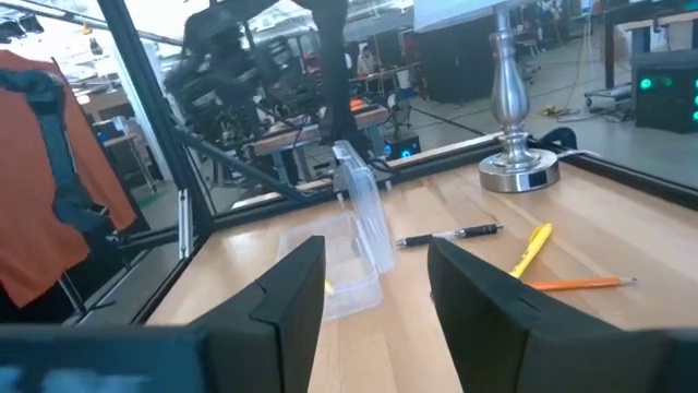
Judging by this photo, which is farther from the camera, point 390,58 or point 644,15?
point 390,58

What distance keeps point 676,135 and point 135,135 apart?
518.0 cm

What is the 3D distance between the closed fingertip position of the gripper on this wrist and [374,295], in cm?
30.7

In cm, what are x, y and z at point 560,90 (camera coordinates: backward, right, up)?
(-383.8, 230.4, 116.9)

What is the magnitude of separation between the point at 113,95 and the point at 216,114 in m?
3.880

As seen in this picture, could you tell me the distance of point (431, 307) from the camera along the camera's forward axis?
14.87 inches

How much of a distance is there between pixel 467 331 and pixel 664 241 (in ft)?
1.432

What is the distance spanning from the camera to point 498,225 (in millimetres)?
488

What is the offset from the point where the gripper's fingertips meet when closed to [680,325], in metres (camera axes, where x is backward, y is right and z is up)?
(-0.175, 0.257, -0.085)

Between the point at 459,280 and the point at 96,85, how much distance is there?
173.45 inches

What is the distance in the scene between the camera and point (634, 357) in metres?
0.040

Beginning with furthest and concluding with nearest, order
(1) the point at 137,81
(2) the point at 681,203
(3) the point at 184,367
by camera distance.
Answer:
(1) the point at 137,81
(2) the point at 681,203
(3) the point at 184,367

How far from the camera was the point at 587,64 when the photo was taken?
3.724m

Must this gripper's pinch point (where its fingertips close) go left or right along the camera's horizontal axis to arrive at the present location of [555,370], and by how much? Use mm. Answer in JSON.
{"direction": "right", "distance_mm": 21}

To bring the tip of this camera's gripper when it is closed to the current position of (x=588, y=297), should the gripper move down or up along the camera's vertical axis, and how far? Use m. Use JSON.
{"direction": "down", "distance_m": 0.077}

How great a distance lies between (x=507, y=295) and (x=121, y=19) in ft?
2.596

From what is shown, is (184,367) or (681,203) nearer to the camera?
(184,367)

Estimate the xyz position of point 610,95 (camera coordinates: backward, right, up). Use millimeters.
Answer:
(-3254, 2424, 943)

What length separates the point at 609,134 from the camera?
299.3cm

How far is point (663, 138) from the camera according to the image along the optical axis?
2666 millimetres

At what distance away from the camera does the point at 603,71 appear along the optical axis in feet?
11.605

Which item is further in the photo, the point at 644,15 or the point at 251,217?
the point at 644,15

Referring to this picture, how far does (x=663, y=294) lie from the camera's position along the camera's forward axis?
31.7cm

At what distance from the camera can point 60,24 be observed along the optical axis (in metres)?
3.267

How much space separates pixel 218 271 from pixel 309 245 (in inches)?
21.85

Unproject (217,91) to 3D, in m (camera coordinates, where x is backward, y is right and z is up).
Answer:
(-0.546, -0.203, 0.164)

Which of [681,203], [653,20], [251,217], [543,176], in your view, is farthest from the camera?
[653,20]
